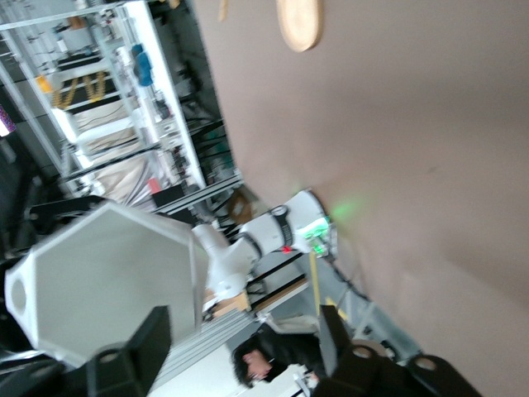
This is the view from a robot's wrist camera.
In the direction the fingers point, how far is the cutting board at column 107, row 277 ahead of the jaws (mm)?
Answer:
Roughly 25 mm ahead of the tips.
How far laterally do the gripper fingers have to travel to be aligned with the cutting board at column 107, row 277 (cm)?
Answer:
Close to 8 cm left.
